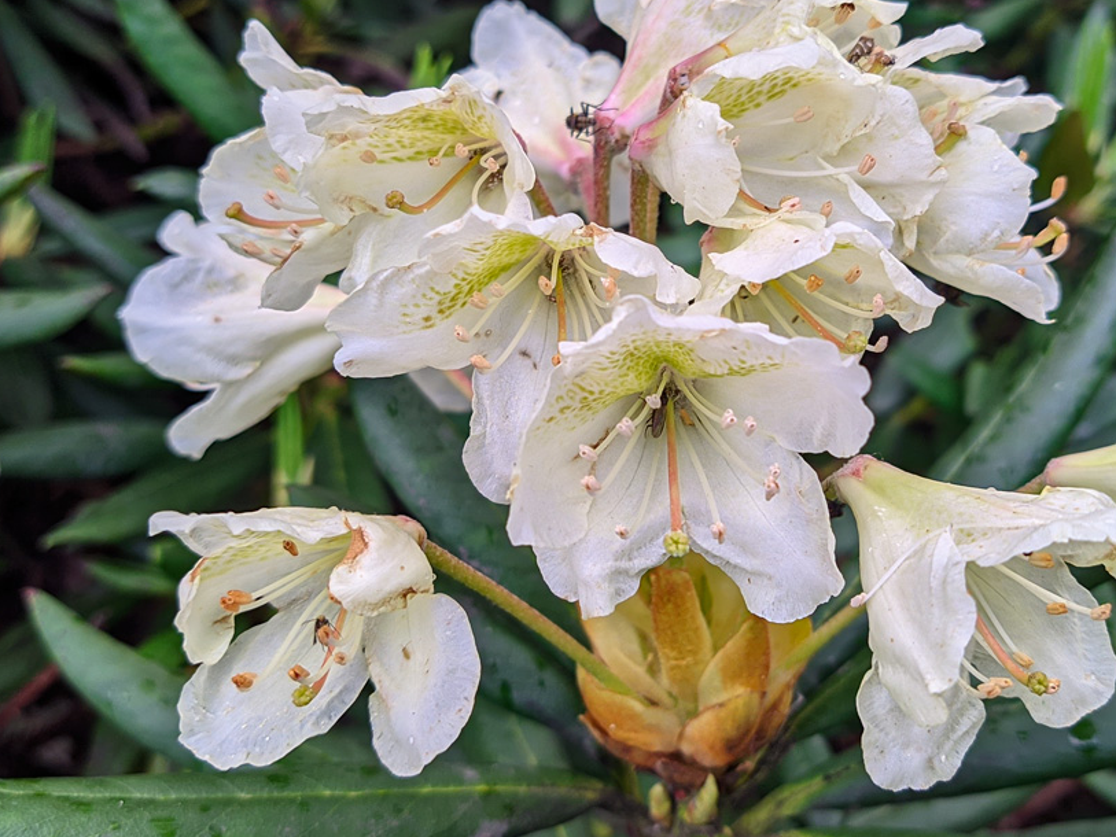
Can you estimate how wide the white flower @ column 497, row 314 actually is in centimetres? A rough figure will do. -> 4
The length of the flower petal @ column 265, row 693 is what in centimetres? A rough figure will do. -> 3
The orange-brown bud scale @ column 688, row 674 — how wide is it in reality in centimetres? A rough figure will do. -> 3
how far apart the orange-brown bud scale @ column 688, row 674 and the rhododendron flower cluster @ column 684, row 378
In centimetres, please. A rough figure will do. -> 4
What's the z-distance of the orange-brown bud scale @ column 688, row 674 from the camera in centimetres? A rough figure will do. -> 18
